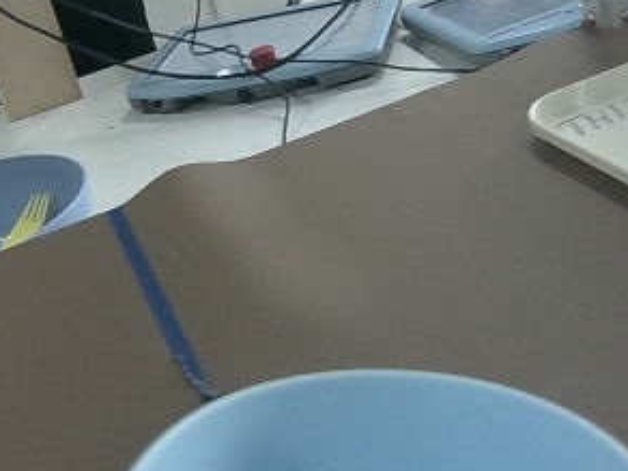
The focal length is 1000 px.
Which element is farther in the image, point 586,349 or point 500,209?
point 500,209

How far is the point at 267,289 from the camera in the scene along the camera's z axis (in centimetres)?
51.9

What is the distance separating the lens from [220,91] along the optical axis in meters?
1.041

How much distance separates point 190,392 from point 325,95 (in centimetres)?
58.8

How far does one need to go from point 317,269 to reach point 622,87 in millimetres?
237

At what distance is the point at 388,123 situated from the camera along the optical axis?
2.184 feet

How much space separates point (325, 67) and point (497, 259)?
0.555m

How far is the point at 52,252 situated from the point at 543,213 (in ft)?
0.970

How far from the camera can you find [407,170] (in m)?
0.599

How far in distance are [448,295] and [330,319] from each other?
0.188ft

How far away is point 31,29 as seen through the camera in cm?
114.0

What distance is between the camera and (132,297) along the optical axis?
1.780 feet

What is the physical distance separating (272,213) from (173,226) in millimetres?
62

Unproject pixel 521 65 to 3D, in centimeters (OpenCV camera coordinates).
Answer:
(14.5, -11.9, 69.4)

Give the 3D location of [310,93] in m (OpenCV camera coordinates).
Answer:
(-0.003, -0.145, 1.016)

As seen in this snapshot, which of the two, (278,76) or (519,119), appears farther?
(278,76)

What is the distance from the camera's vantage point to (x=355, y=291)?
0.498m

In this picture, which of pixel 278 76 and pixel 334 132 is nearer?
pixel 334 132

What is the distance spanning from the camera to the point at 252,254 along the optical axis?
1.816 feet

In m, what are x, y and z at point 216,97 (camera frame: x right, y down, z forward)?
(-0.104, -0.146, 1.052)

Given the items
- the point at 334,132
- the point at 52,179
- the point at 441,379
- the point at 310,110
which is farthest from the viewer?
the point at 310,110

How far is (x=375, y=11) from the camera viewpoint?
1.119 m

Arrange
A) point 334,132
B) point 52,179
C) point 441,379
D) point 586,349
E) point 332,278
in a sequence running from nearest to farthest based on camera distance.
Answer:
point 441,379 < point 586,349 < point 332,278 < point 334,132 < point 52,179
